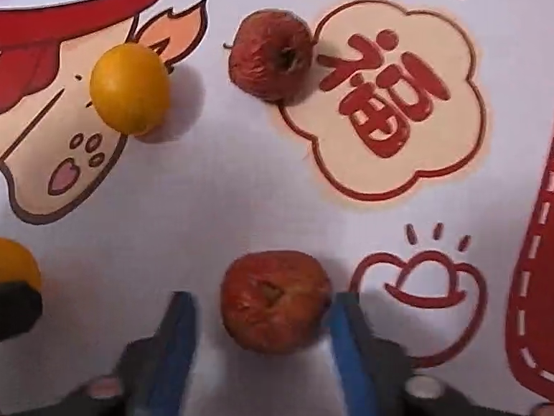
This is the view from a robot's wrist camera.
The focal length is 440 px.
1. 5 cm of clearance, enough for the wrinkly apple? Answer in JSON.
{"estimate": true}
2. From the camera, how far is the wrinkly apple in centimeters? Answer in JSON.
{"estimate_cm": 11.2}
